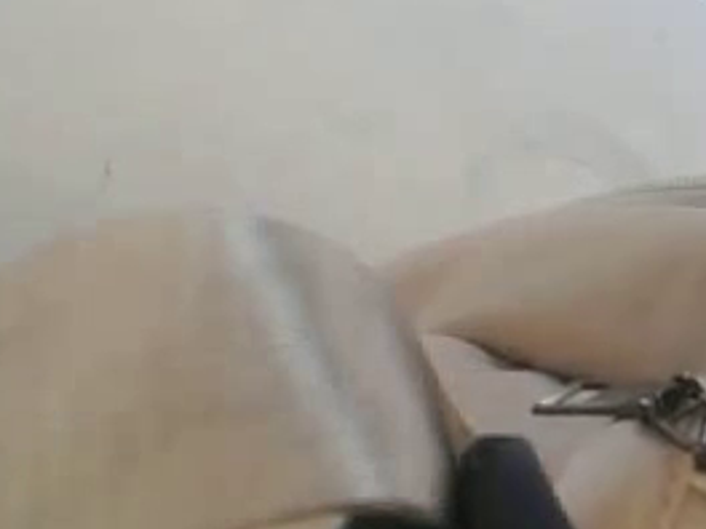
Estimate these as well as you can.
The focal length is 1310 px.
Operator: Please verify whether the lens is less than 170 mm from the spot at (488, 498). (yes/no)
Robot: Yes.
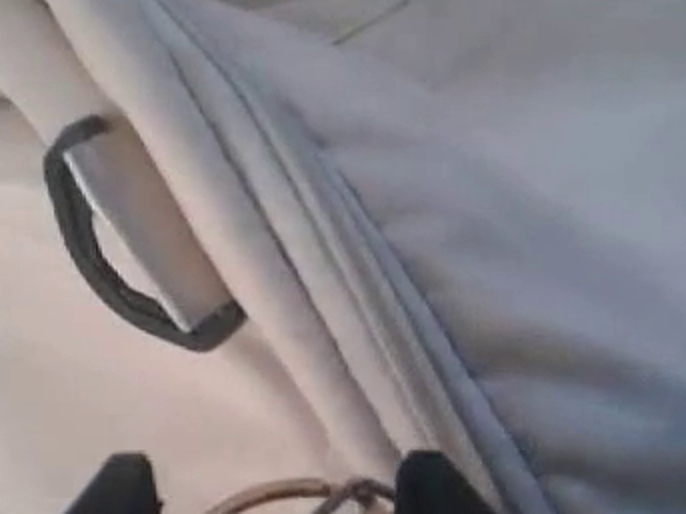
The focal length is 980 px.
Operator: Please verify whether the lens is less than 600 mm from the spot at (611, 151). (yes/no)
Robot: Yes.
